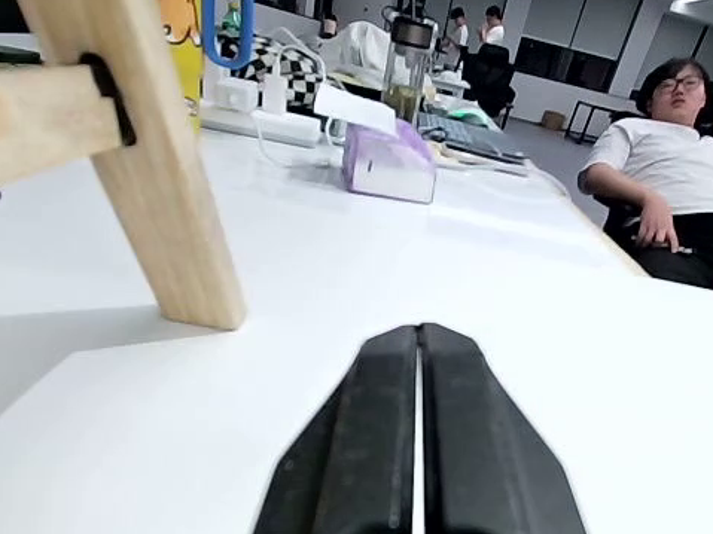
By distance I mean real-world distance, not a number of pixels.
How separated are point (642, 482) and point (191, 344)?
209 millimetres

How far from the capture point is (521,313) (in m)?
0.30

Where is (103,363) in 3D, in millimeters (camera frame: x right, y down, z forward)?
(-103, 40, 195)

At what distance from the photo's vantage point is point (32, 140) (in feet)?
0.45

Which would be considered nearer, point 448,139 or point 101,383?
point 101,383

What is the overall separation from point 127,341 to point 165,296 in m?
0.03

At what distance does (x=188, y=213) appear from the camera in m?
0.19

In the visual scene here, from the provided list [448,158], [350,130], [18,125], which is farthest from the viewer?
[448,158]

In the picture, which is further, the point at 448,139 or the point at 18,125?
the point at 448,139

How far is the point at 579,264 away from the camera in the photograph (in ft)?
1.37

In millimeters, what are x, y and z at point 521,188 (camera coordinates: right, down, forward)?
(255, -121, 691)

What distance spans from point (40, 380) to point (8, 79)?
0.11 metres

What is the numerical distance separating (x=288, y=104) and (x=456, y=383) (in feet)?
2.41

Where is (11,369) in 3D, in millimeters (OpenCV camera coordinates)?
(-130, 40, 184)

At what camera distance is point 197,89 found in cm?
56.2

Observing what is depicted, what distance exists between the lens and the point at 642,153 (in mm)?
1353

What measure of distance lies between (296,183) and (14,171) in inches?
14.77

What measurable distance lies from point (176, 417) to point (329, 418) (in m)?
0.13

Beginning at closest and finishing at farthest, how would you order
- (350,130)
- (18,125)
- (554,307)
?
(18,125), (554,307), (350,130)

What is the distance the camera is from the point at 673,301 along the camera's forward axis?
0.36m

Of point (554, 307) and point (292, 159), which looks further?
point (292, 159)

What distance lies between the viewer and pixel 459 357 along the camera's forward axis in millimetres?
77

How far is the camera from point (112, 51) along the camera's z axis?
159 millimetres
